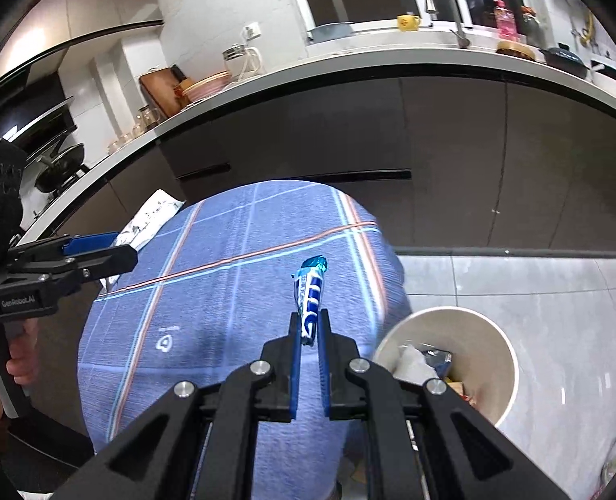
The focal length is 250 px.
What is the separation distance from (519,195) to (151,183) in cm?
149.7

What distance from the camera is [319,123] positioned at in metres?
0.724

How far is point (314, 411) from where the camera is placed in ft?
0.546

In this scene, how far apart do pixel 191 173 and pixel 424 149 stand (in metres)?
0.971

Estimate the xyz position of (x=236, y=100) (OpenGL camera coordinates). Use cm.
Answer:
(-25.0, 52.6, -73.0)

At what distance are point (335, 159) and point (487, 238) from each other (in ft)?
2.210

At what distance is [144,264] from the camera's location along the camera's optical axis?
16.55 inches

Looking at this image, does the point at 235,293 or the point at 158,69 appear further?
the point at 158,69

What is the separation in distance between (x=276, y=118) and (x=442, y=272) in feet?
2.792

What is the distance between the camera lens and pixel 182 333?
0.265 meters

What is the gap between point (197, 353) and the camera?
9.34 inches

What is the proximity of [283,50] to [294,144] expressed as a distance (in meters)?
0.733

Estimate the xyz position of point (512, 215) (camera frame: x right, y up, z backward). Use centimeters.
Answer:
(76.8, 13.6, -69.1)

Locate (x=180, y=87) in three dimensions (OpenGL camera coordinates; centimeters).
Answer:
(-74.5, 95.6, -107.8)

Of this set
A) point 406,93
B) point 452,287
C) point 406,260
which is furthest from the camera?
point 406,260

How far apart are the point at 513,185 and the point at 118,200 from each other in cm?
149.5

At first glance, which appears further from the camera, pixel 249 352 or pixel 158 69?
pixel 158 69

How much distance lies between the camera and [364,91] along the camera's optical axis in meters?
0.608

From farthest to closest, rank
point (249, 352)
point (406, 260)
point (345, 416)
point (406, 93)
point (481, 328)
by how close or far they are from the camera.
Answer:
point (406, 260)
point (406, 93)
point (481, 328)
point (249, 352)
point (345, 416)

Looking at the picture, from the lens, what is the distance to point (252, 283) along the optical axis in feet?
0.980

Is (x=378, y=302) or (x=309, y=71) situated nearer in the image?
(x=378, y=302)

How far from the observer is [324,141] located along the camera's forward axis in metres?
0.767

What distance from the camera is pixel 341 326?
218mm
